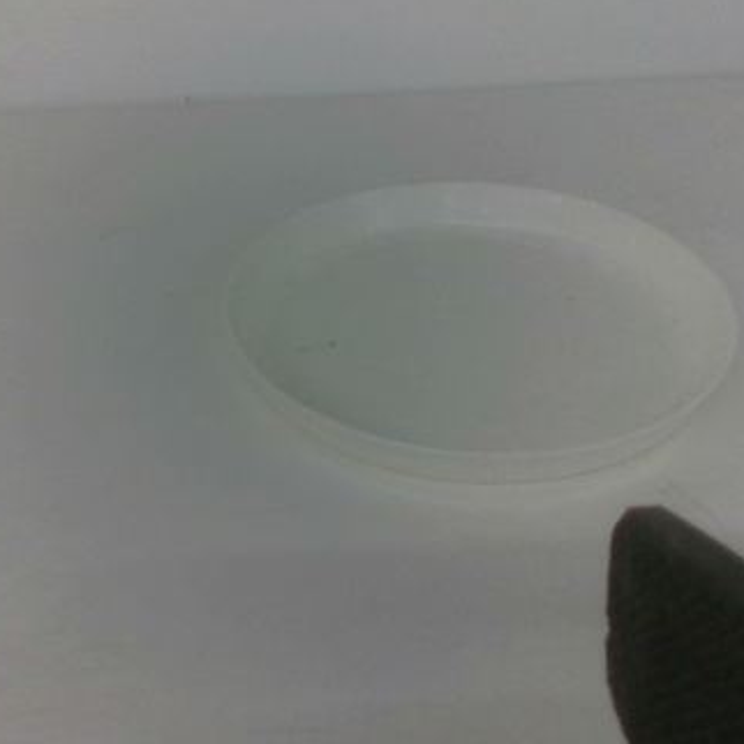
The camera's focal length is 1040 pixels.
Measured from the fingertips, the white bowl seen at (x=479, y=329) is 12in away.
